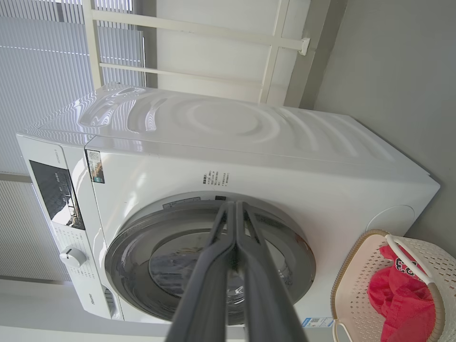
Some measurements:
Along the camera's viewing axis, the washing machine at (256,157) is 42.1 cm out.
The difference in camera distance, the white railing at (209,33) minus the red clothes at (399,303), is 62.7 cm.
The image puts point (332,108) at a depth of 91.5 cm.
